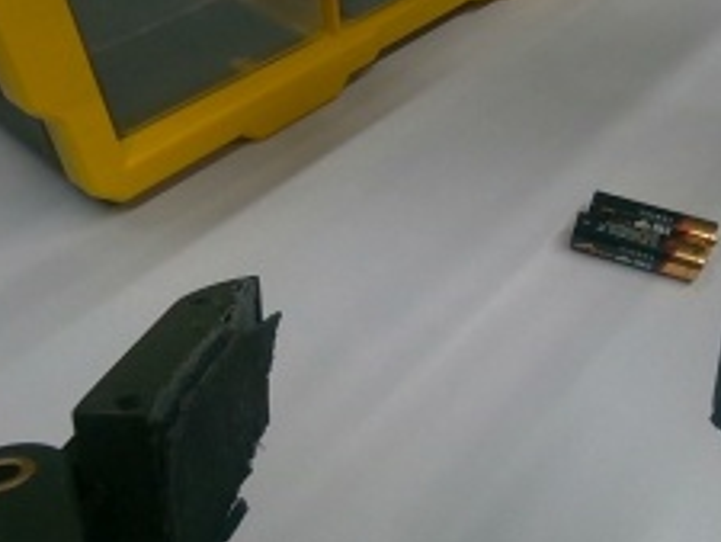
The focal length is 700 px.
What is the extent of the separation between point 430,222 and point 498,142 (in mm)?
62

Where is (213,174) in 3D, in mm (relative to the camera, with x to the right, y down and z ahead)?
(-62, -41, 305)

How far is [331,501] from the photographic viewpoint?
0.203m

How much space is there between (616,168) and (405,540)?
18.9 cm

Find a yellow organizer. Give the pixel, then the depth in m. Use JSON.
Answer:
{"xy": [11, 40], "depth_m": 0.221}

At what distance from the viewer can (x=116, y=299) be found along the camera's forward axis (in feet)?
0.851

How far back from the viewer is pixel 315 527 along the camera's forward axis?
7.80 inches

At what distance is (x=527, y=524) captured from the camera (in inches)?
7.67

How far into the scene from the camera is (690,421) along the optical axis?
0.701 feet

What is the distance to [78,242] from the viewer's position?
28.0 centimetres

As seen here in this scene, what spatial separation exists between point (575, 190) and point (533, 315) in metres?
0.073

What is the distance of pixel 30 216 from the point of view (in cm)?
29.2

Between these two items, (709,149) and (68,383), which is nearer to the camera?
(68,383)

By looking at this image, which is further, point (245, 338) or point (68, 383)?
point (68, 383)

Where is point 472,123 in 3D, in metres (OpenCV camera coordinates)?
(0.053, -0.069, 0.323)

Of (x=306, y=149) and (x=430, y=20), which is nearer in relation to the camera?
(x=306, y=149)

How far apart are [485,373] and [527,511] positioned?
0.159 ft

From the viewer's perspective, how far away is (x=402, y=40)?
0.376 m
